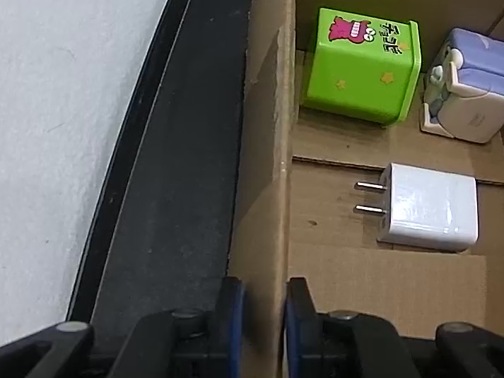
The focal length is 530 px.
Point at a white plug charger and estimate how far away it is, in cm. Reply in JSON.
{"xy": [426, 205], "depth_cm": 24.6}
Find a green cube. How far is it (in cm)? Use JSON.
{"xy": [362, 65], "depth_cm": 23.7}
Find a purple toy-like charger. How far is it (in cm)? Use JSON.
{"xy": [476, 88], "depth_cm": 24.9}
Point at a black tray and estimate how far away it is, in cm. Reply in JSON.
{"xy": [158, 132], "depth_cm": 26.1}
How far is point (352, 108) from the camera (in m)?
0.253
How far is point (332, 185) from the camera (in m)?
0.258
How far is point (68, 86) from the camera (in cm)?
26.4
